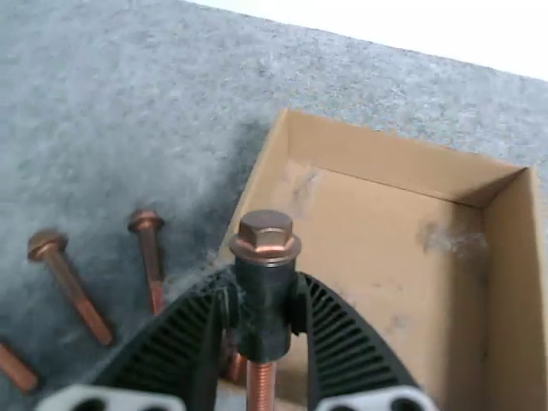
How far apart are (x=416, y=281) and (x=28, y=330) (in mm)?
223

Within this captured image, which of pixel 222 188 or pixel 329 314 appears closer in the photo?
pixel 329 314

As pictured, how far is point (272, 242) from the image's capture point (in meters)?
0.108

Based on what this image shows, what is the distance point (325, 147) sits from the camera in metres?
0.264

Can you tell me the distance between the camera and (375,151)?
0.257m

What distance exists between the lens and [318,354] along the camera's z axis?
0.290 feet

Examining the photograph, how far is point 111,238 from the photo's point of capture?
0.793 feet

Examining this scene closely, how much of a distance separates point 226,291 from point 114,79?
11.08 inches

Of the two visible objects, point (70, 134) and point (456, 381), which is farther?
point (70, 134)

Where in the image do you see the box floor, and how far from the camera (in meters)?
(377,232), 0.259 meters

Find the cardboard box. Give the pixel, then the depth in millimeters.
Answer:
(402, 258), 250 millimeters

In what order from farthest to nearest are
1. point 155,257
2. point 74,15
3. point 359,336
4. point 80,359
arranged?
1. point 74,15
2. point 155,257
3. point 80,359
4. point 359,336

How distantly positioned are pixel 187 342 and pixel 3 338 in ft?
0.572

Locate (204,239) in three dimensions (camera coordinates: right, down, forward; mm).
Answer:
(-52, 21, 247)

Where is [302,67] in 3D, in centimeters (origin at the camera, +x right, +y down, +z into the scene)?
(1.6, -12.6, 35.1)

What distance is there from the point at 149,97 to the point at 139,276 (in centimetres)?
15.7

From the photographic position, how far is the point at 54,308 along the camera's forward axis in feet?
0.704

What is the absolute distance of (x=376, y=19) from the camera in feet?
1.203

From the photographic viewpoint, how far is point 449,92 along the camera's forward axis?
35.3 cm
